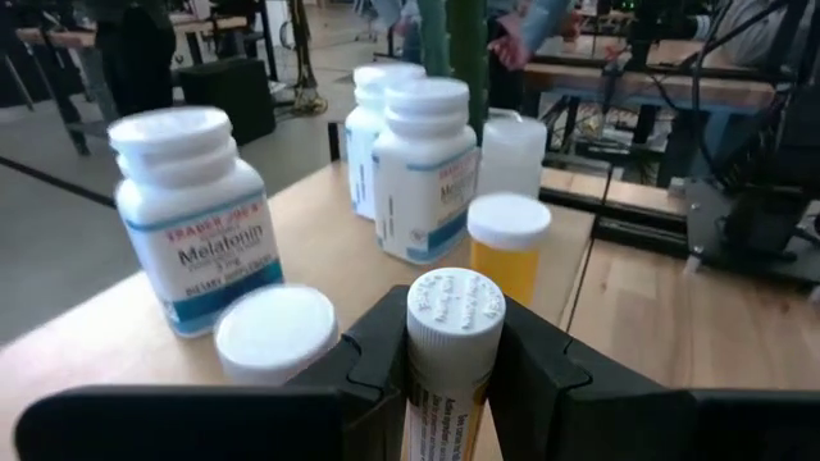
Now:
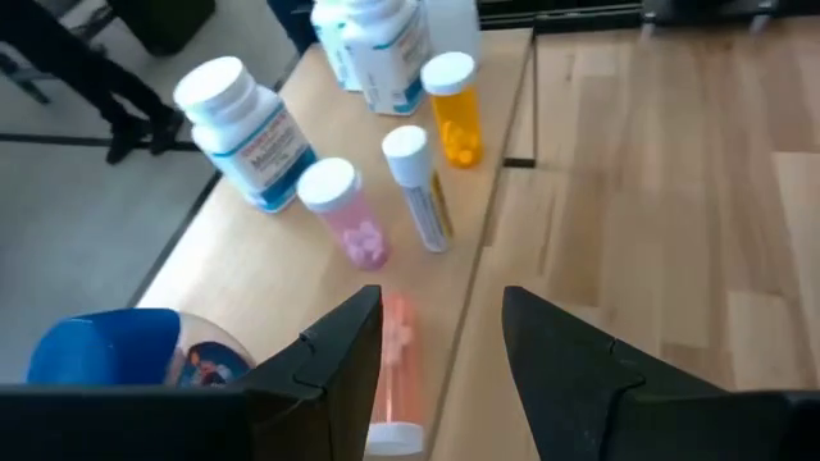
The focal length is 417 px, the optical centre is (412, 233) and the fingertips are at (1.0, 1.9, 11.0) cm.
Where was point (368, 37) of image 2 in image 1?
[405, 152]
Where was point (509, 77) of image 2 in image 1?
[565, 260]
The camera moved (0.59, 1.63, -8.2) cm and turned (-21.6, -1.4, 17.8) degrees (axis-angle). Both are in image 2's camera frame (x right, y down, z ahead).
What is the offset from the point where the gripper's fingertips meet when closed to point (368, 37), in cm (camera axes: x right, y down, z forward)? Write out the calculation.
In image 1: (405, 152)
Lens distortion: small
With the camera's turn undone = (405, 152) rotated by (21.6, 1.4, -17.8) degrees = (359, -25)
Disparity in y = -25 − 37 = -62 px
Pixels from centre = -25 − 233 = -258 px
Depth = (focal length × move down − pixels from centre × move ahead) ÷ disparity = (417 × 1.63 − (-258) × (-8.2)) ÷ (-62) = (679.71 − 2115.6) ÷ (-62) = -1435.89 ÷ (-62) = 23.2 cm
Right of the camera = (x − centre x) × depth ÷ focal length = (368 − 412) × 23.2 ÷ 417 = -2.4 cm
Down from the camera = (y − centre y) × depth ÷ focal length = (37 − 233) × 23.2 ÷ 417 = -10.9 cm
From the fingertips = (right, down, depth) − fingertips = (-2.4, -10.9, 23.2) − (1.0, 1.9, 11.0) = (-3.4, -12.8, 12.2) cm
Would the fingertips close on that exact spot? no
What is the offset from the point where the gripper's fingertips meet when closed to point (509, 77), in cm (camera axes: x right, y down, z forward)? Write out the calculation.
In image 1: (565, 260)
Lens distortion: small
With the camera's turn undone = (565, 260) rotated by (21.6, 1.4, -17.8) degrees = (563, 45)
Disparity in x = 563 − 509 = 54 px
Pixels from centre = 563 − 412 = 151 px
Depth = (focal length × move right − pixels from centre × move ahead) ÷ disparity = (417 × 0.59 − 151 × (-8.2)) ÷ 54 = (246.03 − (-1238.2)) ÷ 54 = 1484.23 ÷ 54 = 27.5 cm
Right of the camera = (x − centre x) × depth ÷ focal length = (509 − 412) × 27.5 ÷ 417 = 6.4 cm
Down from the camera = (y − centre y) × depth ÷ focal length = (77 − 233) × 27.5 ÷ 417 = -10.3 cm
From the fingertips = (right, down, depth) − fingertips = (6.4, -10.3, 27.5) − (1.0, 1.9, 11.0) = (5.4, -12.2, 16.5) cm
Would the fingertips close on that exact spot? no
